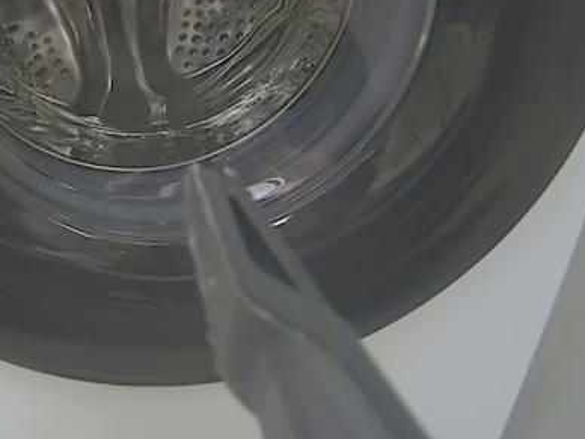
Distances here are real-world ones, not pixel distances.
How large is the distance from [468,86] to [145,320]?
251mm

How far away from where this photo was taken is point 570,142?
51.2 centimetres

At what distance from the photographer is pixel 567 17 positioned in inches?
18.49

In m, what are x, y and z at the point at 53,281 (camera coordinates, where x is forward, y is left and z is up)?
(0.475, 0.154, -0.043)

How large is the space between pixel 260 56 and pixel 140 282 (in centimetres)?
17.4

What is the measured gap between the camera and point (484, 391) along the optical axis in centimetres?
68.2

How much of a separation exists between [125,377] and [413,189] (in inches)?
9.03

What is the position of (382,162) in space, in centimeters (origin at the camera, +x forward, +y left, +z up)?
(51.3, -5.4, 3.7)

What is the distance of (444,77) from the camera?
1.606 feet

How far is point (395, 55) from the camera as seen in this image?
0.505 meters

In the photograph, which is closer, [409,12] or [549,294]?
[409,12]

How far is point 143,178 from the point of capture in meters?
0.530

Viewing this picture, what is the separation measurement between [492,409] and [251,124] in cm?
32.8

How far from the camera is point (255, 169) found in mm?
540

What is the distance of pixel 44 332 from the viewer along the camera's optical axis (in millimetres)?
485

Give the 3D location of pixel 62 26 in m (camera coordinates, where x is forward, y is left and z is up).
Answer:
(0.458, 0.145, 0.125)

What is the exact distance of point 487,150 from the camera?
19.99 inches

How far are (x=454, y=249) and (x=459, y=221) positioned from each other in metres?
0.020

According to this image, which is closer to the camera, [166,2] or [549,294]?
[166,2]

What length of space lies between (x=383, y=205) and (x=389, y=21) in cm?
11.8
